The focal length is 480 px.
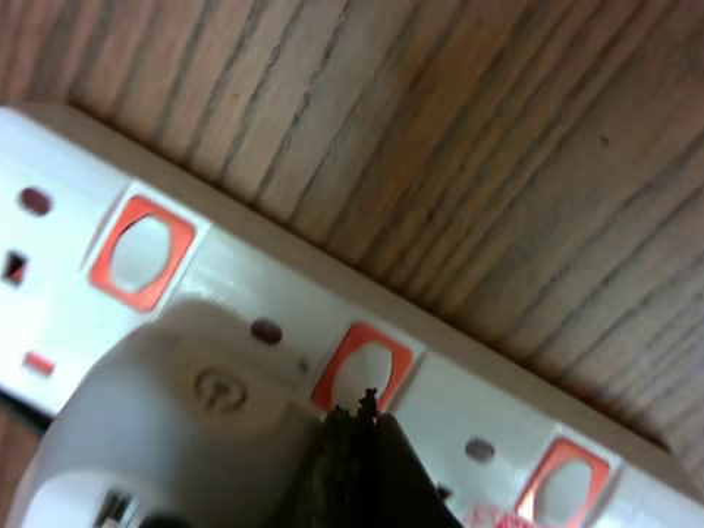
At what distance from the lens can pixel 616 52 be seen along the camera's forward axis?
0.307 ft

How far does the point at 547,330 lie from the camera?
11.9 centimetres

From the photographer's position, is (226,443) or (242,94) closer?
(226,443)

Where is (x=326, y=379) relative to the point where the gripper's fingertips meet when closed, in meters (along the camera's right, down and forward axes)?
(-0.009, -0.009, 0.011)

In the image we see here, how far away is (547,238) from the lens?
110 mm

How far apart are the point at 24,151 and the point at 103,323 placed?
0.04 meters

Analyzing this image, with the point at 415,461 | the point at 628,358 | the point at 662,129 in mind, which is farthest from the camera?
the point at 628,358

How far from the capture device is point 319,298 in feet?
0.34

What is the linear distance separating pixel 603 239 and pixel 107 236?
0.11m

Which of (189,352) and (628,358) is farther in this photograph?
(628,358)

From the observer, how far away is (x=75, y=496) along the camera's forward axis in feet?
0.25

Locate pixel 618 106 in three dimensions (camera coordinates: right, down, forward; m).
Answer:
(0.056, -0.033, 0.097)

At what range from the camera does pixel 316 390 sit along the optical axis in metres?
0.11

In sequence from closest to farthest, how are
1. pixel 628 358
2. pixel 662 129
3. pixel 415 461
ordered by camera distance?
1. pixel 415 461
2. pixel 662 129
3. pixel 628 358

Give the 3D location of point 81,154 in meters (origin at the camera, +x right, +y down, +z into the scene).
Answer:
(-0.056, -0.023, 0.101)

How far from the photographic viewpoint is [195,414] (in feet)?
0.26

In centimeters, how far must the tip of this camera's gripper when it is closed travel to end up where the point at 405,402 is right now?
1.4

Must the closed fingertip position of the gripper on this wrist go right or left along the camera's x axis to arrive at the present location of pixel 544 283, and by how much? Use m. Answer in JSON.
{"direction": "right", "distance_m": 0.044}

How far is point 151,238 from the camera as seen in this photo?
0.10 m

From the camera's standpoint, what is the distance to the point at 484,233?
112mm

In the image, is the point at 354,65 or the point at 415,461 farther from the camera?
the point at 354,65

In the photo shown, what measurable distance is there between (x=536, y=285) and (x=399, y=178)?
0.139 feet

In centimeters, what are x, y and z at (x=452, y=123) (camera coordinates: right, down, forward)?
(2.2, -3.1, 10.3)

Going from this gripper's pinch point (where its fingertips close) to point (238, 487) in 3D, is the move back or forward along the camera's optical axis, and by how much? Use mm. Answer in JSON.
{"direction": "back", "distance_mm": 21}

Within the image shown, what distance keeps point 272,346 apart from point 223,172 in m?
0.04
